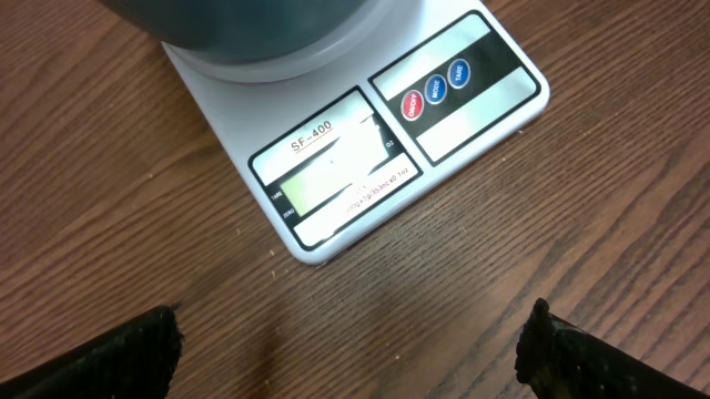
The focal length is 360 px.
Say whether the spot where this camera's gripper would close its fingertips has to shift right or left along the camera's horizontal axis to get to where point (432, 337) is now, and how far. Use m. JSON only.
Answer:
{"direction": "right", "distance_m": 0.036}

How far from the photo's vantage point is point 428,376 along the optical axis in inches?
6.49

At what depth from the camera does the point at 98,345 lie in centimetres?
6.9

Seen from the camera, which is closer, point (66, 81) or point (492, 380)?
point (492, 380)

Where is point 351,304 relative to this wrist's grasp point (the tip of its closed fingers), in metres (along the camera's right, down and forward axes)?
(-0.002, 0.017, 0.081)

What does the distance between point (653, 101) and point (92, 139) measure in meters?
0.32

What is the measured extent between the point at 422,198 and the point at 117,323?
172 millimetres

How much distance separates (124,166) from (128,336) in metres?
0.17

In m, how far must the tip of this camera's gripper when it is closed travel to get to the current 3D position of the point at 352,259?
0.09

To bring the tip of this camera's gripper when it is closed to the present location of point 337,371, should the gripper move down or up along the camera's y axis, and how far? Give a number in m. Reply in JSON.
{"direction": "down", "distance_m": 0.047}

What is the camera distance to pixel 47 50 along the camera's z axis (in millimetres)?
240

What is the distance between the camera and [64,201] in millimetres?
209

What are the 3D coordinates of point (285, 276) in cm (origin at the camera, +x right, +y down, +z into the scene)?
(-3.6, 3.9, 18.3)

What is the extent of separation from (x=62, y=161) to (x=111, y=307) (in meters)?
0.10

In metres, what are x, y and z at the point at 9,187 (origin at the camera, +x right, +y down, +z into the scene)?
(-0.210, -0.008, 0.216)

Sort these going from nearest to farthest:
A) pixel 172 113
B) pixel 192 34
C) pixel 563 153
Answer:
pixel 192 34 → pixel 563 153 → pixel 172 113

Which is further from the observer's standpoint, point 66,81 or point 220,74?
point 66,81

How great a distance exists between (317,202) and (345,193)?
14 mm

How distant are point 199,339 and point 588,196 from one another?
0.21 m

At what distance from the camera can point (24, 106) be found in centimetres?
23.0

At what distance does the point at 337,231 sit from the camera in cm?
17.1

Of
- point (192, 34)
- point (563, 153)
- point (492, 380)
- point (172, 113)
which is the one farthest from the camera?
point (172, 113)

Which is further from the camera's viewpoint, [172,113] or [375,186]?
[172,113]

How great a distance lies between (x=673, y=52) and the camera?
18.9 cm

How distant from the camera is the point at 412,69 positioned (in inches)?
7.13

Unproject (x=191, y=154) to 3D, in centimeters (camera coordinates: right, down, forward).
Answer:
(-9.5, -2.6, 20.7)

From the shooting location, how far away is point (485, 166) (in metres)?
0.19
